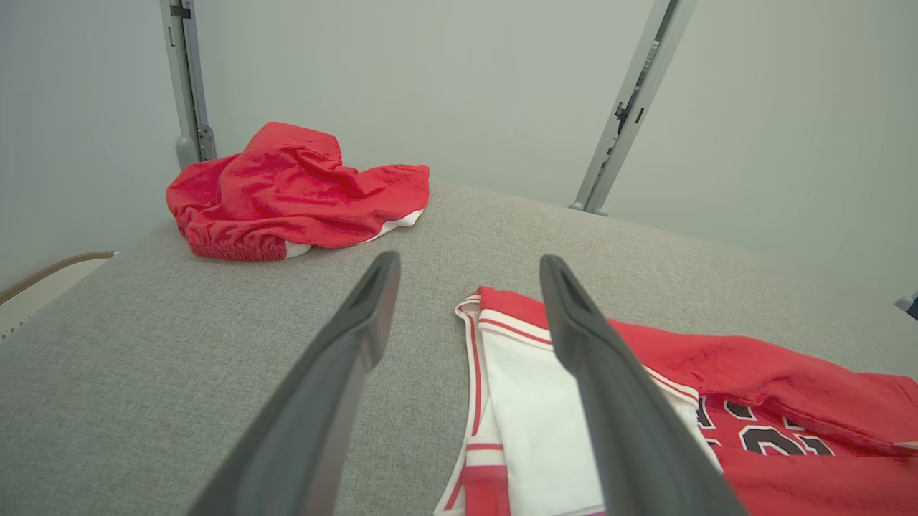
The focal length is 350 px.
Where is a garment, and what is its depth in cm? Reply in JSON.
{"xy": [269, 201], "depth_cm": 31.4}
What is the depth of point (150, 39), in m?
0.609
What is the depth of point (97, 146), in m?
0.549
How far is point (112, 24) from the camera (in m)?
0.526
